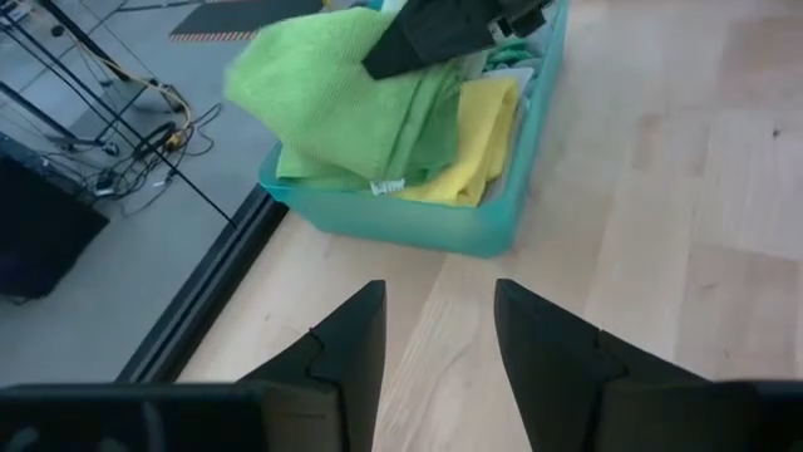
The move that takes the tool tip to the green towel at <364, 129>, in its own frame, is thirty-five millimetres to the left, twenty-eight millimetres up and one hundred fifty-four millimetres forward.
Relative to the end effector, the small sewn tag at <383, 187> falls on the left.
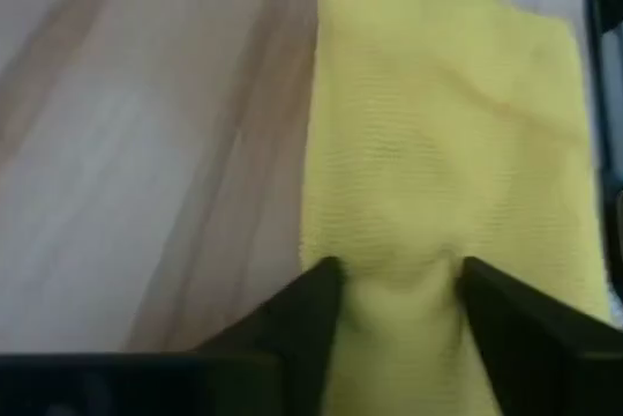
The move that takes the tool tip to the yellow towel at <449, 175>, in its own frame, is fifteen millimetres to the right, twenty-seven millimetres up and thirteen millimetres forward.
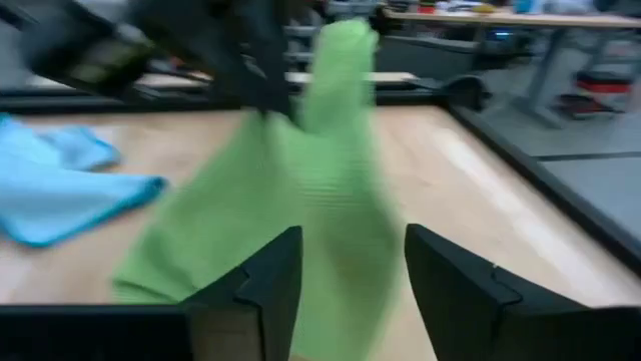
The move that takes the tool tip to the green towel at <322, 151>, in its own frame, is eleven millimetres to the left, nineteen millimetres up and thirty-nine millimetres forward.
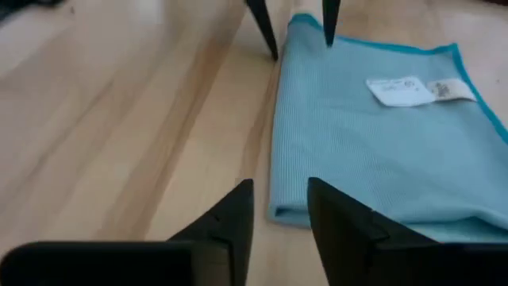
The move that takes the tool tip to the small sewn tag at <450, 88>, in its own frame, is one hundred sixty-five millimetres to the right, twenty-two millimetres up and one hundred thirty-eight millimetres forward.
